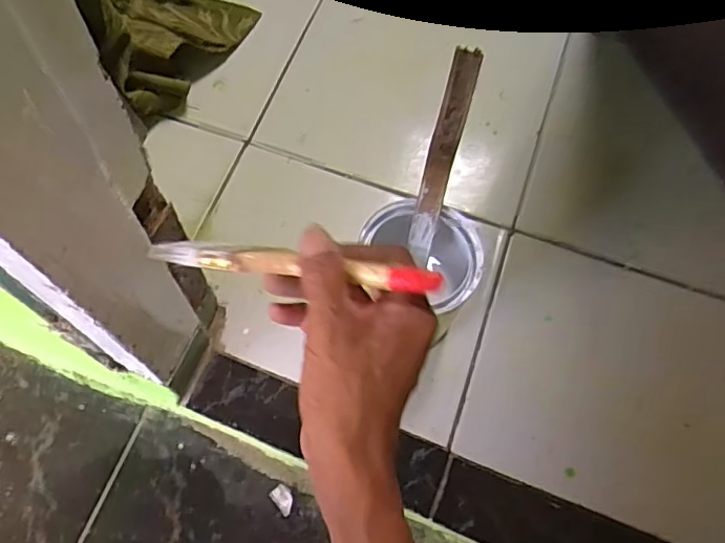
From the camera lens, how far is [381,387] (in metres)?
0.29

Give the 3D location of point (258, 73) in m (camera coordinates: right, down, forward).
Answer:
(-0.127, -0.241, 0.719)

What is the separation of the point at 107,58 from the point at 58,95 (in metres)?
0.39

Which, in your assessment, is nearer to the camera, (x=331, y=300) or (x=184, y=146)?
(x=331, y=300)

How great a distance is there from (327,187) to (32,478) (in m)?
0.41

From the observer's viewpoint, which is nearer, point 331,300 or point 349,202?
point 331,300

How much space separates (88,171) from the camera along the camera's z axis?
281 millimetres

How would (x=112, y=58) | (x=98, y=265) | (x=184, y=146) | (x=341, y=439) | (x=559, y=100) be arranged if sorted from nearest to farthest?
(x=341, y=439) < (x=98, y=265) < (x=112, y=58) < (x=184, y=146) < (x=559, y=100)

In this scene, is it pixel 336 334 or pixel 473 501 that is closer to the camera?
pixel 336 334

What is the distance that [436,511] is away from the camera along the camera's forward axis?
1.767 feet

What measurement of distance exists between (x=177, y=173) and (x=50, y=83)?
16.64 inches

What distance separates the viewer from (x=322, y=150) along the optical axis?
26.55 inches

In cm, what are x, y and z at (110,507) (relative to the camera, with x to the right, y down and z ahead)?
(-23.5, 22.1, 54.1)

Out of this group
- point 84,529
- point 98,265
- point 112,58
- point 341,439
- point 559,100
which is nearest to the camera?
point 341,439

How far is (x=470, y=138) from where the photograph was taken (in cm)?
71.7

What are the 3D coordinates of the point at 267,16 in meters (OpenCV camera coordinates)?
(-0.122, -0.327, 0.754)

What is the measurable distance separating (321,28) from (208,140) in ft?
0.71

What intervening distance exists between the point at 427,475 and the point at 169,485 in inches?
9.53

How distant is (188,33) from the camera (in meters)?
0.73

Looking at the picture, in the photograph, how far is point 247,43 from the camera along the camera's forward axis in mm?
737

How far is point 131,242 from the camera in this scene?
347mm

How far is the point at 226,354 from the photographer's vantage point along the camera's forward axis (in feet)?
1.90

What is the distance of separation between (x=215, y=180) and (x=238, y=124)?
0.266 ft
